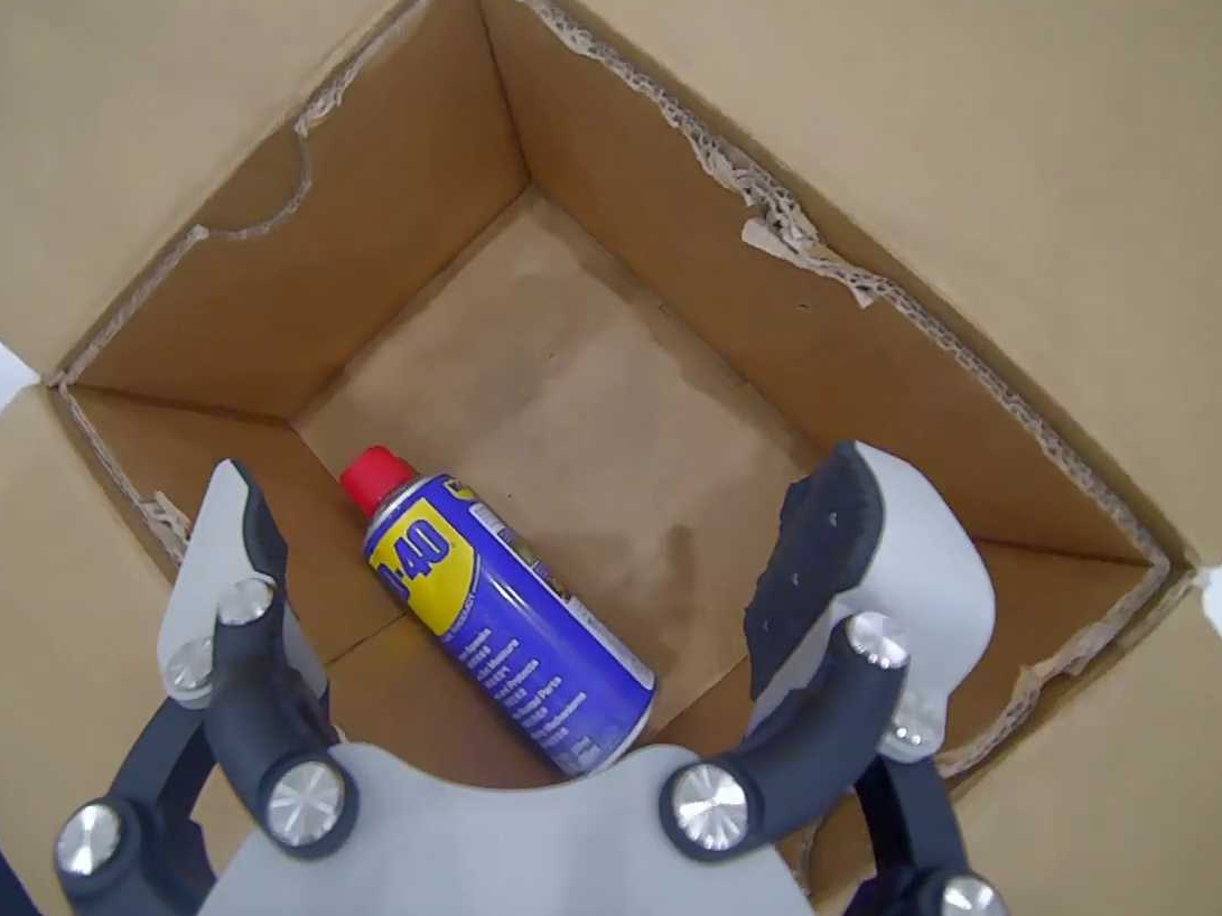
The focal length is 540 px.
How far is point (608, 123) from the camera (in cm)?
19.9
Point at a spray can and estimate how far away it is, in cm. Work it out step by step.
Position in the image: (494, 613)
Opposite edges: (445, 650), (537, 559)
Size in pixels = √((537 - 445)² + (650 - 559)²) = 129 px
Real size ≈ 6.2 cm
Distance = focal length × real size / size in pixels = 540 × 6.2 / 129 = 26.0 cm
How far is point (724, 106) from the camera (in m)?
0.16
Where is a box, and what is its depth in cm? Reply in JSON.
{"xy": [731, 34], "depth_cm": 15.6}
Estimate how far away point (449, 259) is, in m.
0.33
